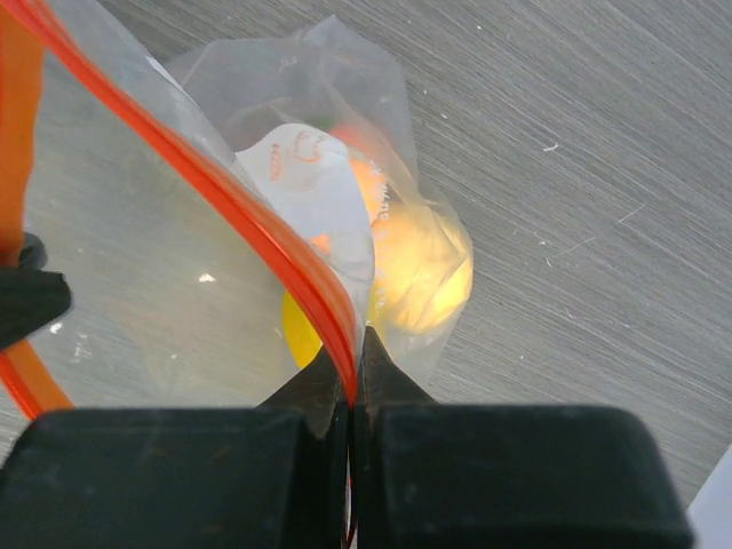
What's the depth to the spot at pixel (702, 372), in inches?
16.4 inches
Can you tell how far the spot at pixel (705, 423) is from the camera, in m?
0.430 meters
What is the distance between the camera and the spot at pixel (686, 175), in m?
0.366 meters
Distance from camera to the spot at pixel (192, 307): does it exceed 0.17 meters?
yes
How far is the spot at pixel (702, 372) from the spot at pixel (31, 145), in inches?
22.5 inches
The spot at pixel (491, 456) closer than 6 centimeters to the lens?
yes
